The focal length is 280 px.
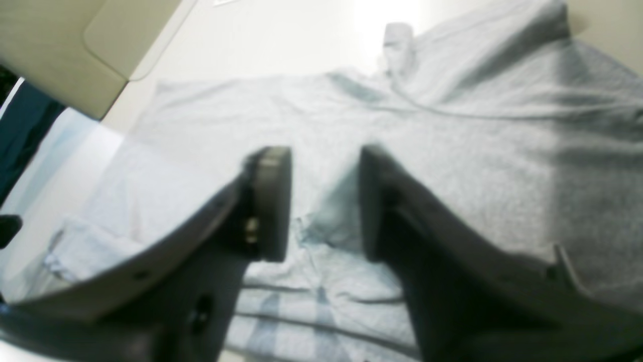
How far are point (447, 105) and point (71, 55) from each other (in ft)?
2.129

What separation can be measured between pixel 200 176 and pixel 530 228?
0.335 metres

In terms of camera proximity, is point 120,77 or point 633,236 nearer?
point 633,236

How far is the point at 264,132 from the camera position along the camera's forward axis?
1.078 feet

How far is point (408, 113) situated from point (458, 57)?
0.073 meters

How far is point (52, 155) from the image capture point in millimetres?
586

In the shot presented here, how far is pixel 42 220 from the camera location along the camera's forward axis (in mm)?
476

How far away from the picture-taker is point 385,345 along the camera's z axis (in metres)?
0.188

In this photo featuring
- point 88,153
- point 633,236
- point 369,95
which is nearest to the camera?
point 633,236

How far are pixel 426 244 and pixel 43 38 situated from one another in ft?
2.283

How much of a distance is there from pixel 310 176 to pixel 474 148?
146mm

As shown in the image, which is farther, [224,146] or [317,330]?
[224,146]

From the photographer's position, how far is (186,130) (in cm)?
40.0

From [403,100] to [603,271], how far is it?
7.52 inches

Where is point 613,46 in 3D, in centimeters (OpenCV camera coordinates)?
(22.8, -10.6, 21.1)

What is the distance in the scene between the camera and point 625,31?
21.1 cm

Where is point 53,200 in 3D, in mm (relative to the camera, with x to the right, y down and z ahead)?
(-485, 34, 491)

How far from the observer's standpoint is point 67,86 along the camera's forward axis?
50.6cm

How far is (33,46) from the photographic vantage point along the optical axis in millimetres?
457

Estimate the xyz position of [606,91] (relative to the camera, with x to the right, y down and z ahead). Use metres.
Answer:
(0.209, -0.067, 0.199)

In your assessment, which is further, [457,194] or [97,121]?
[97,121]

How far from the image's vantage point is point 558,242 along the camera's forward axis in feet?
0.574

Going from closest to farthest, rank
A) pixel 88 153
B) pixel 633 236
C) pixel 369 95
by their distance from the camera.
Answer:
pixel 633 236
pixel 369 95
pixel 88 153
